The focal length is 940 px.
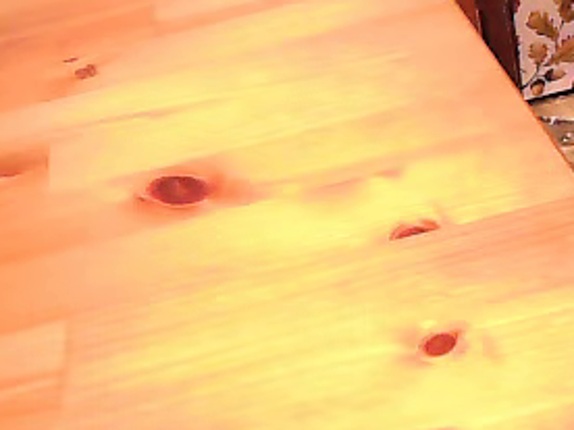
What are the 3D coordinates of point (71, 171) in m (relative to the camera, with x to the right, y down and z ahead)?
(-0.104, -0.021, 0.460)

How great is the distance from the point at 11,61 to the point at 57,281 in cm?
23.6

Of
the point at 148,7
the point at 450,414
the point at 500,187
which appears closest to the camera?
the point at 450,414

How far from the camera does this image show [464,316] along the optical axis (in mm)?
327

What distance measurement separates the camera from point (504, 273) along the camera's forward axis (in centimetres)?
34.1

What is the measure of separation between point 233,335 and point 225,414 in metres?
0.038

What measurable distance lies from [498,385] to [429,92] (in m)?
0.192

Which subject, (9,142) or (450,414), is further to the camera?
(9,142)

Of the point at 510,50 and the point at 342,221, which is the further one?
the point at 510,50

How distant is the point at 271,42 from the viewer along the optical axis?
53.2cm

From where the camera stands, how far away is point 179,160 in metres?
0.449

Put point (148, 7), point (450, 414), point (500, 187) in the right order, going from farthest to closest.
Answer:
point (148, 7)
point (500, 187)
point (450, 414)

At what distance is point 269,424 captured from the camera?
11.97 inches

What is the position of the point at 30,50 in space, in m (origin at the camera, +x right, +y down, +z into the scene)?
(-0.157, -0.100, 0.587)

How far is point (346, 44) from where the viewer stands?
0.512 metres

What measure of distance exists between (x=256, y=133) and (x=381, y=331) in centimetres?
15.6

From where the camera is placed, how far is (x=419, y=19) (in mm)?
520

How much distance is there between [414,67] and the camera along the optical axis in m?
0.478

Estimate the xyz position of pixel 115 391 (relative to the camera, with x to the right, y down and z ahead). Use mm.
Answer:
(-60, 62, 331)

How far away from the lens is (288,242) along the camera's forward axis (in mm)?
381

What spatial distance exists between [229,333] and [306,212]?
0.242 feet

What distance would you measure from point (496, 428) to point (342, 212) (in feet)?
0.430
